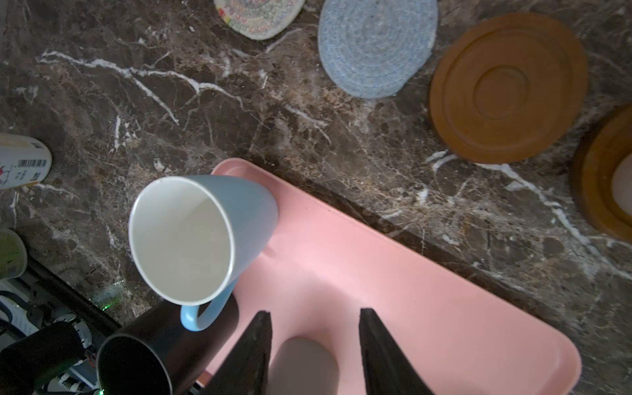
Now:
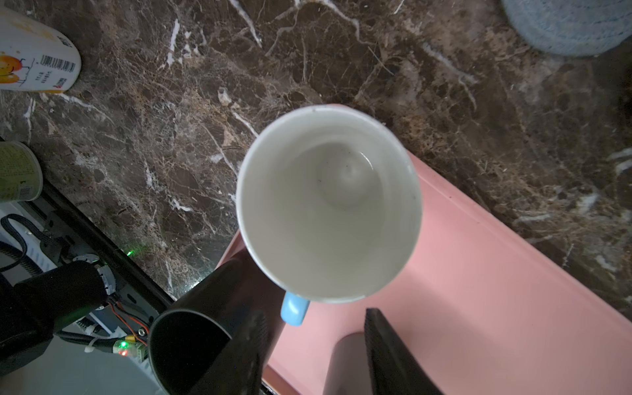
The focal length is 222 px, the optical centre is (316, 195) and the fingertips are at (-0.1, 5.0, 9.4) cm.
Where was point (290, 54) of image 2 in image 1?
[199, 126]
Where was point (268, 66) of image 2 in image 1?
[186, 138]
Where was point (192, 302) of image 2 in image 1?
[127, 330]
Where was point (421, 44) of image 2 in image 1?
[284, 105]
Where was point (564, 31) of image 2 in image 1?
[366, 84]
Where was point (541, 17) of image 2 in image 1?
[350, 78]
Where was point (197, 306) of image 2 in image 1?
[128, 330]
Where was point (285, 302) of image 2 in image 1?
[182, 314]
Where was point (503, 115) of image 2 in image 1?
[349, 144]
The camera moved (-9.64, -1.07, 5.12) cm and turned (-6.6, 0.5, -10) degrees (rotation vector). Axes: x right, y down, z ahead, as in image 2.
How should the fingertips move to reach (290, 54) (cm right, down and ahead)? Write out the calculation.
Match in image 1: (199, 126)
Lens distortion: small
With the camera's turn undone = (199, 126) rotated by (6.6, -0.5, 10) degrees = (207, 76)
Shift in x = 207 − 290 = -83 px
Pixels from centre = 207 − 316 = -109 px
Depth = (focal length × move right − pixels from centre × move ahead) ÷ shift = (222 × (-9.64) − (-109) × 5.12) ÷ (-83) = (-2140.08 − (-558.08)) ÷ (-83) = -1582 ÷ (-83) = 19.1 cm
Right of the camera ≈ -2.2 cm
Down from the camera ≈ -11.5 cm
From the fingertips = (right, down, depth) − fingertips = (-2.2, -11.5, 19.1) − (-0.1, 5.0, 9.4) = (-2.1, -16.5, 9.7) cm
Would closing now pinch that exact spot? no
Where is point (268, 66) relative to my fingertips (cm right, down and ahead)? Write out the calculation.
Match in image 1: (186, 138)
Lens distortion: small
With the camera's turn undone = (186, 138) rotated by (6.6, -0.5, 10) degrees = (192, 86)
Shift in x = 192 − 268 = -76 px
Pixels from centre = 192 − 316 = -124 px
Depth = (focal length × move right − pixels from centre × move ahead) ÷ shift = (222 × (-9.64) − (-124) × 5.12) ÷ (-76) = (-2140.08 − (-634.88)) ÷ (-76) = -1505.2 ÷ (-76) = 19.8 cm
Right of the camera ≈ -4.2 cm
Down from the camera ≈ -10.9 cm
From the fingertips = (right, down, depth) − fingertips = (-4.2, -10.9, 19.8) − (-0.1, 5.0, 9.4) = (-4.1, -15.9, 10.4) cm
Would closing now pinch that exact spot? no
